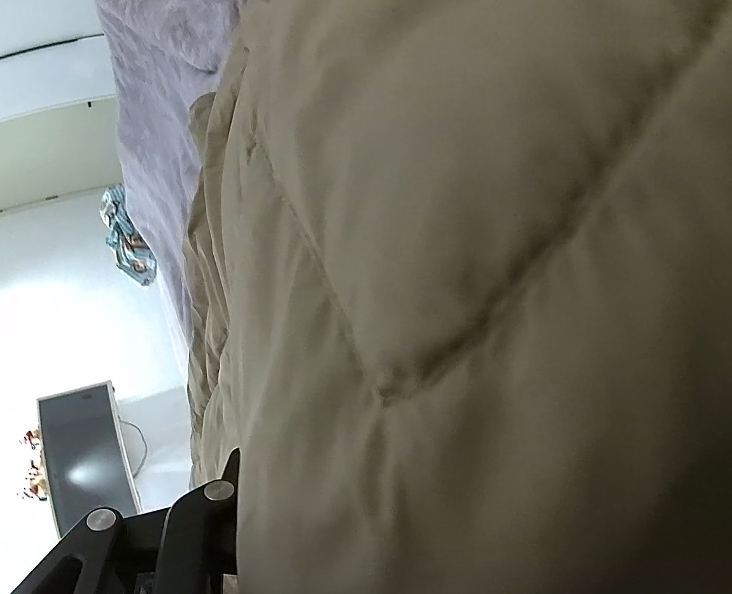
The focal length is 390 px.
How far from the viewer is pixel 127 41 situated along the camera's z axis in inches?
23.90

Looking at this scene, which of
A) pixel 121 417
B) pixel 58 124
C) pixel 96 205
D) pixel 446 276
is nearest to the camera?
pixel 446 276

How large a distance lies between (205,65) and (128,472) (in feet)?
5.425

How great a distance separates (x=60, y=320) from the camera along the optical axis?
5.609 feet

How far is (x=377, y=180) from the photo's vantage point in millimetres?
71

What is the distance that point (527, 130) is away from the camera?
0.048 metres

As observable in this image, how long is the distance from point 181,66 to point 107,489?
1643mm

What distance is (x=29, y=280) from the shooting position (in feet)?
5.788

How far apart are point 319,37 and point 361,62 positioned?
0.072ft

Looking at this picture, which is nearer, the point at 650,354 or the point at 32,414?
the point at 650,354

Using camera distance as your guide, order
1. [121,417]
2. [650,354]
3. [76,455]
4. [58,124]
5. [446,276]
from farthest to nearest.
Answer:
[58,124] → [121,417] → [76,455] → [446,276] → [650,354]

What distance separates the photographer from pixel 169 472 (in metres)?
1.487

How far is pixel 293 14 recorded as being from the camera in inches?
3.71

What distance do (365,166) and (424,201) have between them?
0.017 meters

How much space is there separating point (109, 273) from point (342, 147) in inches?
98.86

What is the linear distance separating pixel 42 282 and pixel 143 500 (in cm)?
149.3

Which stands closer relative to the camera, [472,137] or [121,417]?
[472,137]

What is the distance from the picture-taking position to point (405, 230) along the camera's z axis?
6.6 centimetres

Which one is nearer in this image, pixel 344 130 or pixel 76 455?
pixel 344 130

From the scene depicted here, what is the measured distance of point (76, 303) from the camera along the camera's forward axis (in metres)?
1.821

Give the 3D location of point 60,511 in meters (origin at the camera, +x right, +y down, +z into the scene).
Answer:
(-1.278, 0.906, 1.092)

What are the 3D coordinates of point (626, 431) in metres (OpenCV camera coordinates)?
(0.033, 0.016, 0.039)

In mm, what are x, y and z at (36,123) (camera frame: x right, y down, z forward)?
(-2117, -1206, 1704)
